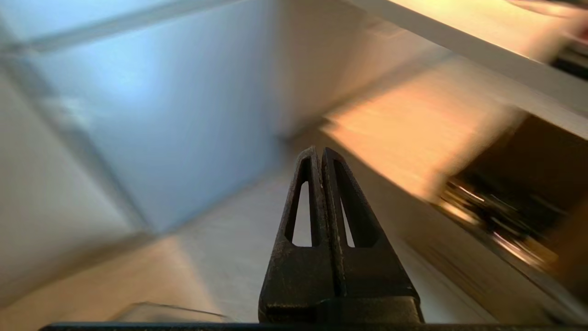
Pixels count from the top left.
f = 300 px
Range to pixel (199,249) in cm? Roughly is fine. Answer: 111
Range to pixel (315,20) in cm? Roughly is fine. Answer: 107
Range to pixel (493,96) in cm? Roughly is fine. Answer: 168
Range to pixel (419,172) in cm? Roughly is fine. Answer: 134
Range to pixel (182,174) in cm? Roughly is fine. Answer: 101
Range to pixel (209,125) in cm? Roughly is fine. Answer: 96
